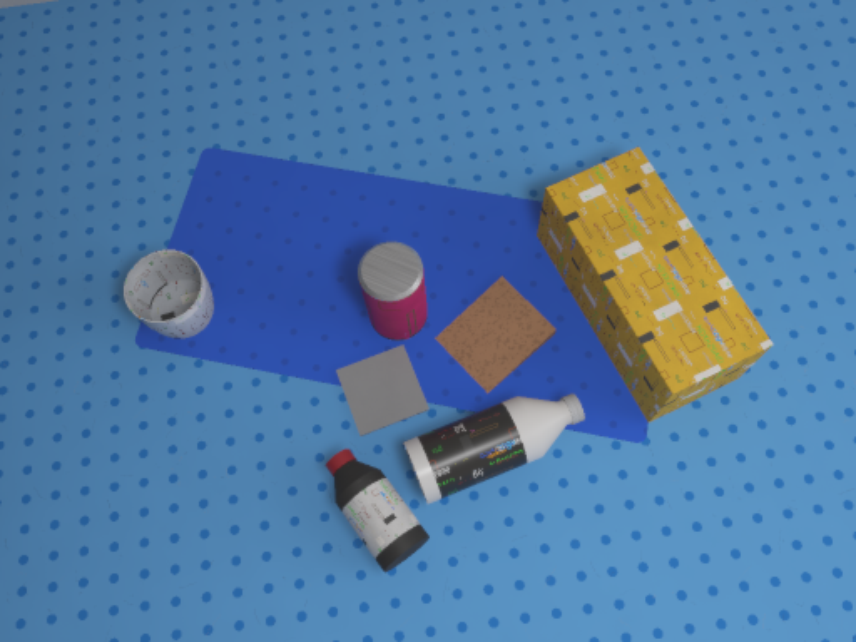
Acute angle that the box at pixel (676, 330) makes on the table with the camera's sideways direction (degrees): 64
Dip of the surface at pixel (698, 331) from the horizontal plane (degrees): 0
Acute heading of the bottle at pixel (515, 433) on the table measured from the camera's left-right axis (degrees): 22
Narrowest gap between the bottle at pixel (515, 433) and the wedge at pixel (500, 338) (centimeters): 3
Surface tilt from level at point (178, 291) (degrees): 1
